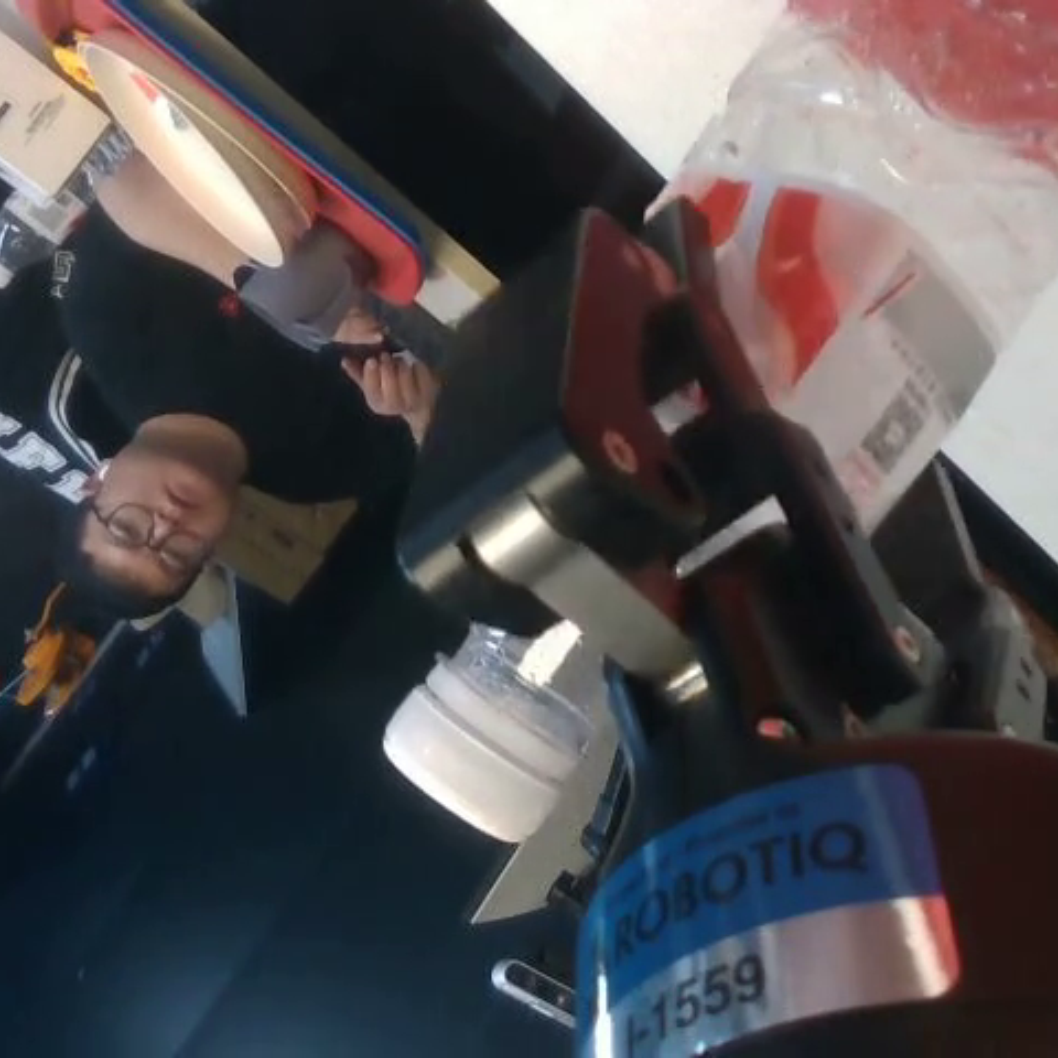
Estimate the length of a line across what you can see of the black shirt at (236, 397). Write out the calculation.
Actual span ≈ 51.0 cm
Edges: (58, 280), (376, 490)
Span in pixels = √((376 − 58)² + (490 − 280)²) = 381 px
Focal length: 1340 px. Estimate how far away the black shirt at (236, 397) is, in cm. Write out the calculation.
Distance from the camera = focal length × actual span ÷ span in pixels = 1340 × 51.0 ÷ 381 = 179.4 cm
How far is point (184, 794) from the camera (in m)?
3.43
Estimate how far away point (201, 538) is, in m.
1.81
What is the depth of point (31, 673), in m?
2.89
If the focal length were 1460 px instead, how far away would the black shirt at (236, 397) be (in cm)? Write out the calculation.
Distance from the camera = focal length × actual span ÷ span in pixels = 1460 × 51.0 ÷ 381 = 195.4 cm
